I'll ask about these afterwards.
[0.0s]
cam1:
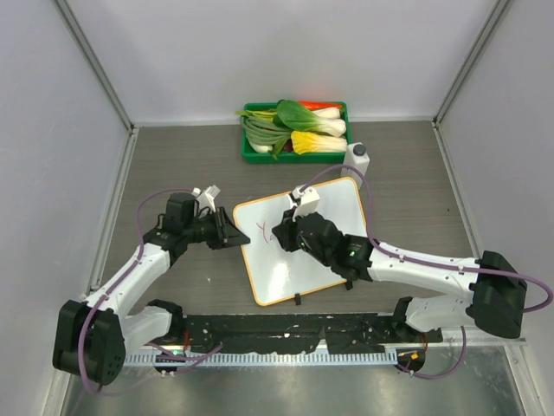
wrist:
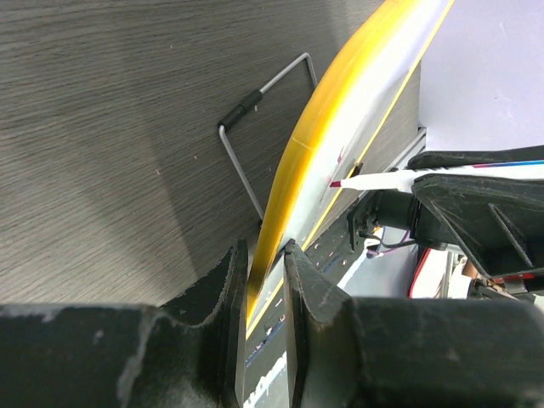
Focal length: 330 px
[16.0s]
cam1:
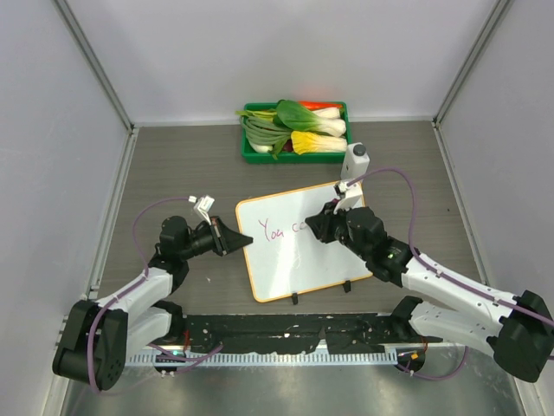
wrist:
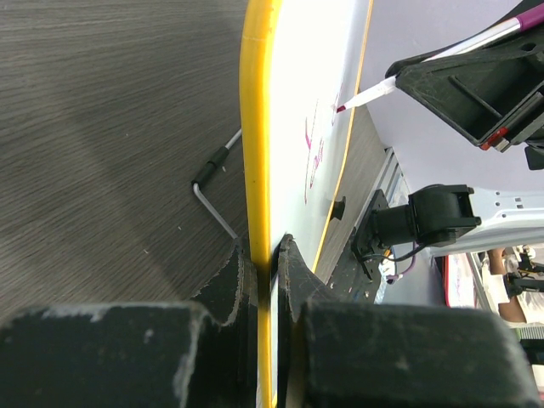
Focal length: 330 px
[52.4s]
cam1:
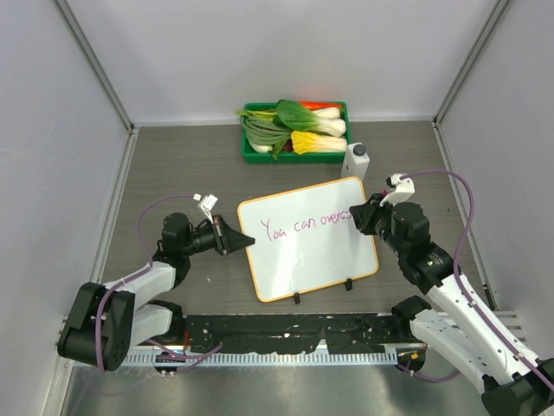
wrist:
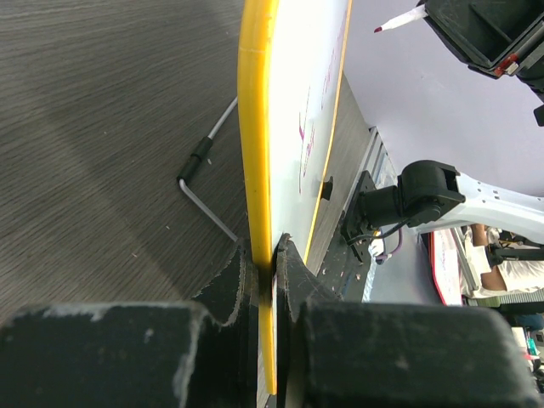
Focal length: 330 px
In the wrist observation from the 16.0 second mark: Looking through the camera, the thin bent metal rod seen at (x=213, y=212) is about twenty-nine centimetres away.
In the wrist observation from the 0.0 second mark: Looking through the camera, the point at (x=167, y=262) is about twenty-five centimetres away.
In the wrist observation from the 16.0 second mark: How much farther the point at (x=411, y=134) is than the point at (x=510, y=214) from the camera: twenty-nine centimetres.
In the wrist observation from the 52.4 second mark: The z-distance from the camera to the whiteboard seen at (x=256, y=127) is eight centimetres.
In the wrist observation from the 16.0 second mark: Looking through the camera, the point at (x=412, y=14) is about sixty-four centimetres away.
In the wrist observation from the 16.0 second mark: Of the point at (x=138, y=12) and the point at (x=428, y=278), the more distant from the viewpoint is the point at (x=428, y=278).
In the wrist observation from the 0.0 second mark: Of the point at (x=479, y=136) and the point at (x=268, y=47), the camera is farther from the point at (x=479, y=136).
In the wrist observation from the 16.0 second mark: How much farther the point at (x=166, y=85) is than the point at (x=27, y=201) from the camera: ten centimetres.
